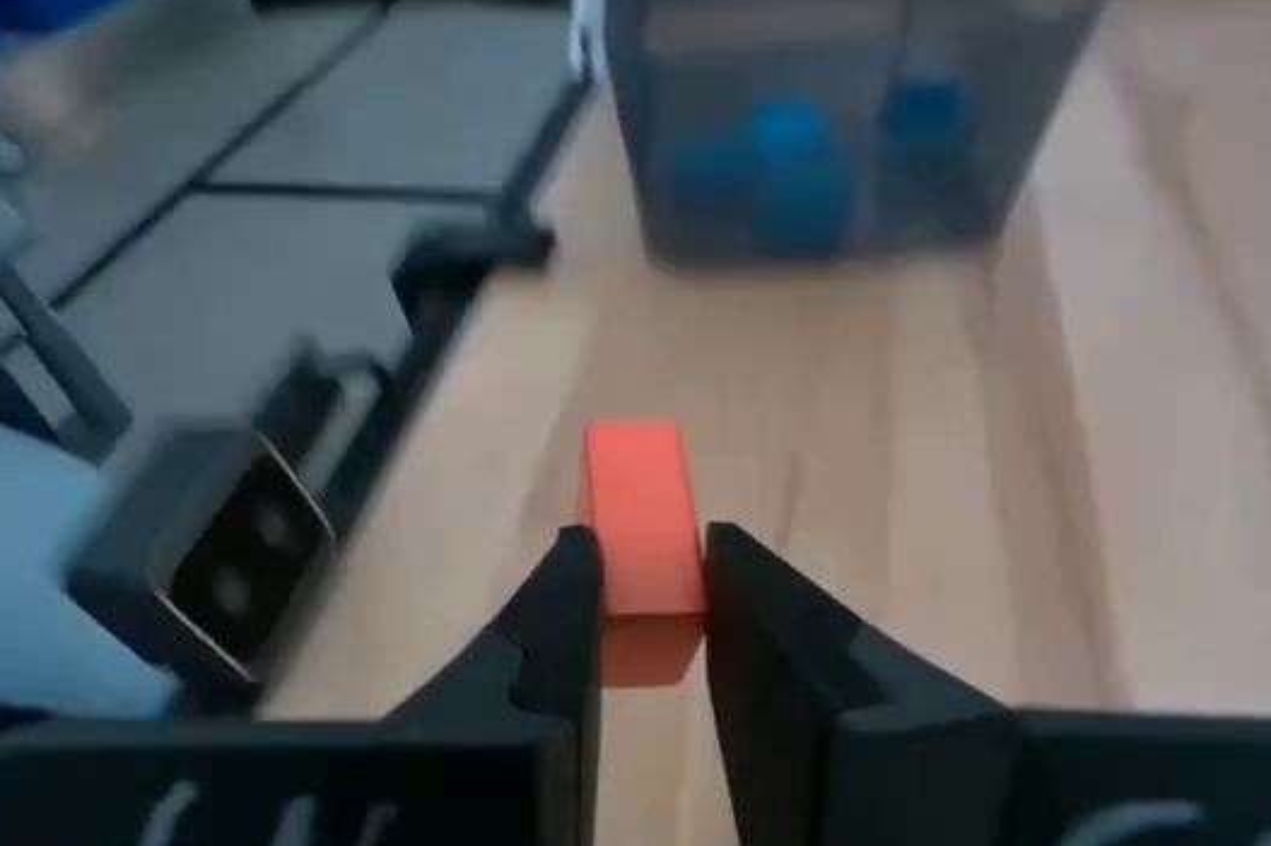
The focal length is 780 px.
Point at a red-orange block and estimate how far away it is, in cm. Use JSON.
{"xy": [640, 531], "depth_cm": 10.7}
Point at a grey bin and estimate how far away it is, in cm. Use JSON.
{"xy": [850, 109], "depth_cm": 22.0}
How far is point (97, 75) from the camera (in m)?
2.98
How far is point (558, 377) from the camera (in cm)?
24.7
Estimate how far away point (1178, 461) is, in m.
0.19
